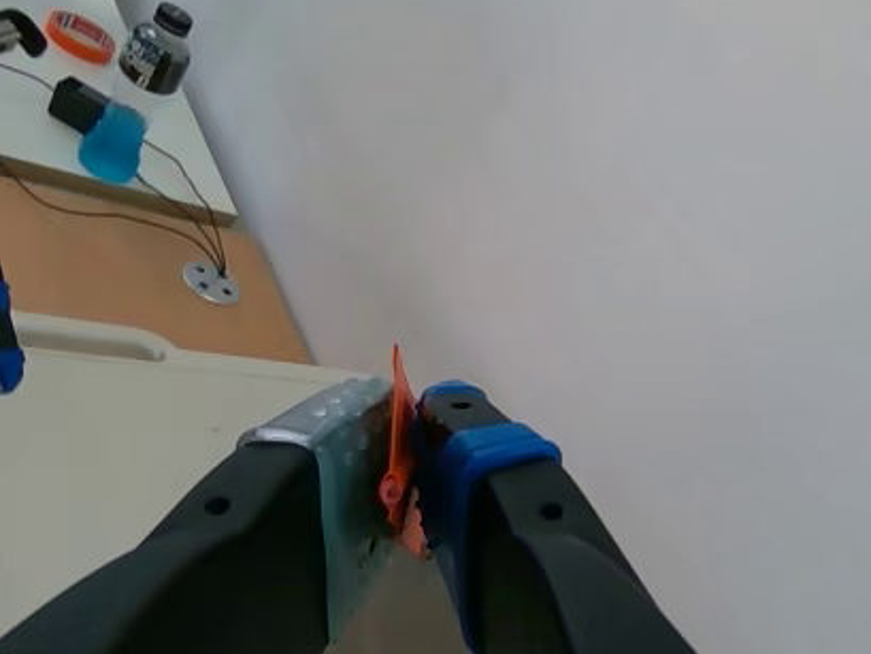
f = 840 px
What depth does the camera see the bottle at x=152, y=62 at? ~92.0 cm
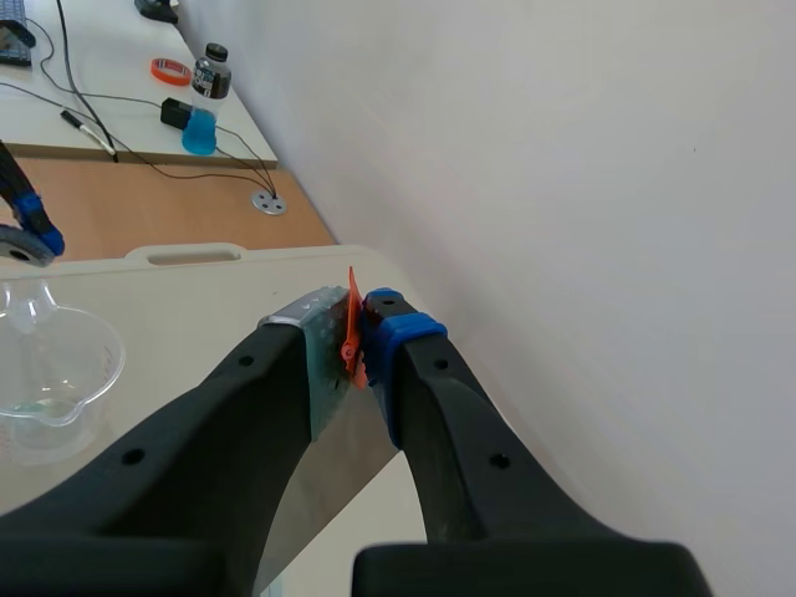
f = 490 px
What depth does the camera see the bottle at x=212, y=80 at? ~91.4 cm
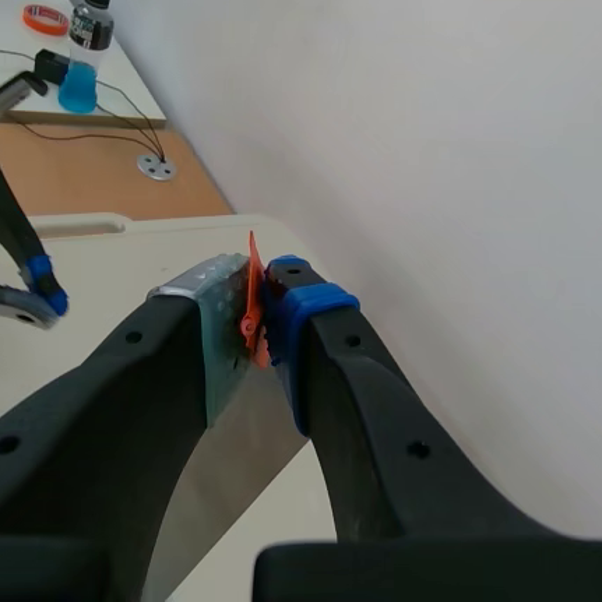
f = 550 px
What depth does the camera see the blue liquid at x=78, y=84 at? ~99.5 cm
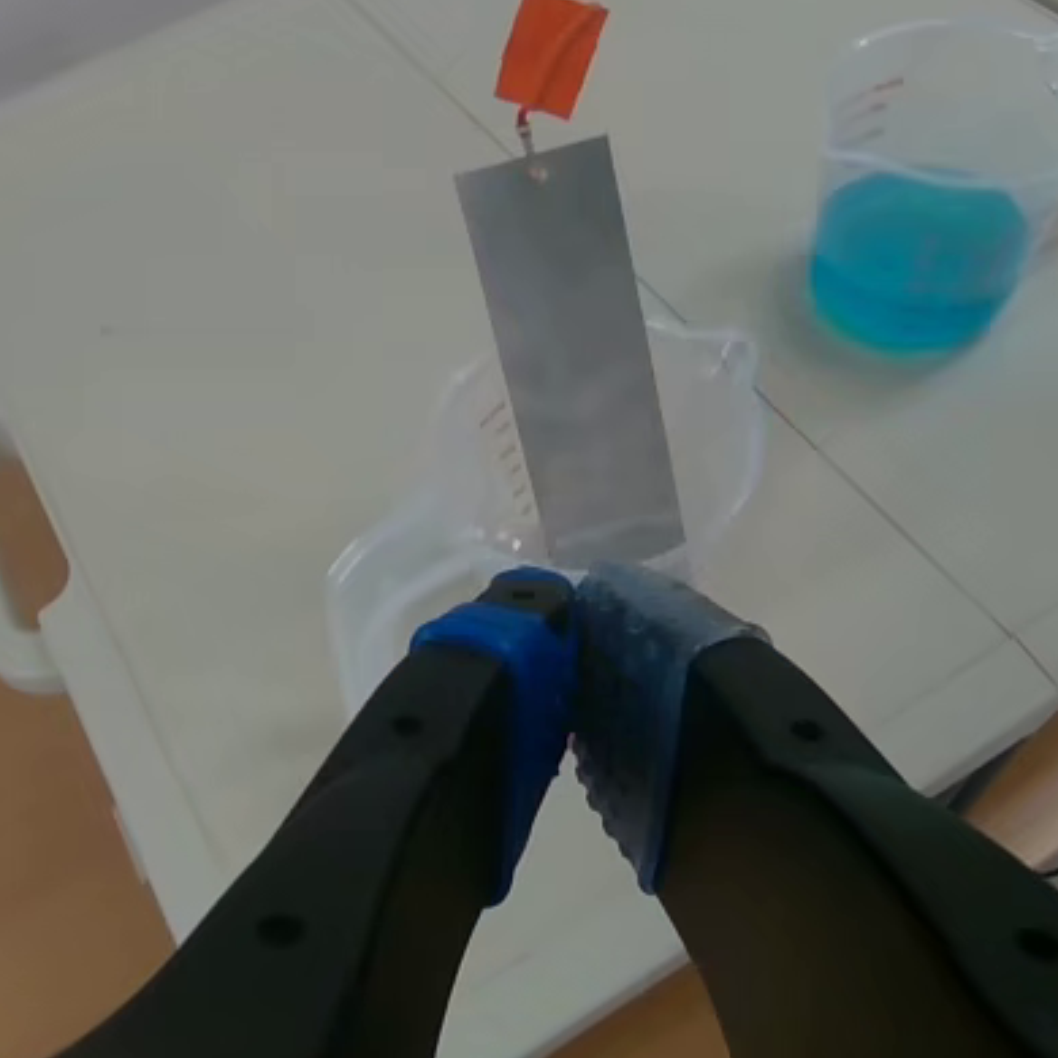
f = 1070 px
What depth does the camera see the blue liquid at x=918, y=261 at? ~36.0 cm
